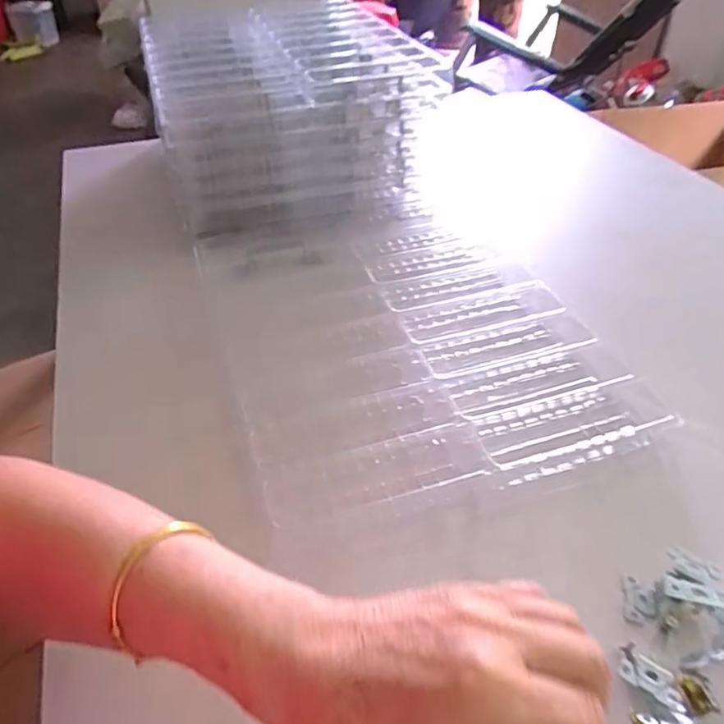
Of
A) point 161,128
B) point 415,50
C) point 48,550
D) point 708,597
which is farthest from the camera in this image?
point 415,50

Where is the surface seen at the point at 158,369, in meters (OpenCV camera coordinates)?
(-0.198, 0.008, 0.588)

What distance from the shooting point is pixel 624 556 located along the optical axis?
45.8 centimetres

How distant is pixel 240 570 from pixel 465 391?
32.0 cm

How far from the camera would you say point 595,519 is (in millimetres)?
461

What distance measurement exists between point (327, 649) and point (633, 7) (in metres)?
2.56

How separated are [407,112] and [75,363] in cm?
49.0

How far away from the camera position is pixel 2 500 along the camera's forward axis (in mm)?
319

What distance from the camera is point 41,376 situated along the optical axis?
946 millimetres

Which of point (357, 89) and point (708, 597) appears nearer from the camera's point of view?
point (708, 597)

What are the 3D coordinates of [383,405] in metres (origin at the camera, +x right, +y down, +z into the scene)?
(0.019, 0.038, 0.531)

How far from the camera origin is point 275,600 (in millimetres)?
264

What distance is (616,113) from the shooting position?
7.899ft

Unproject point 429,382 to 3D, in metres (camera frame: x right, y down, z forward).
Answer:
(0.062, 0.018, 0.556)

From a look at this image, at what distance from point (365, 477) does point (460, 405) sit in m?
0.12

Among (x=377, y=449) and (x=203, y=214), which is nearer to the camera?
(x=377, y=449)

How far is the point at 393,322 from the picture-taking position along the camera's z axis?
1.987ft

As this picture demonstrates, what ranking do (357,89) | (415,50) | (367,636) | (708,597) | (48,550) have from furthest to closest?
1. (415,50)
2. (357,89)
3. (708,597)
4. (48,550)
5. (367,636)

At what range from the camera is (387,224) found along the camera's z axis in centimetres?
80.9

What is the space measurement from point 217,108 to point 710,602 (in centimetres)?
65.0

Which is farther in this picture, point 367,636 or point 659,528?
point 659,528

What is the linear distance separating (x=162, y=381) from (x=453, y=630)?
1.399ft

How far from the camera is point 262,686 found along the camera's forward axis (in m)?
0.24
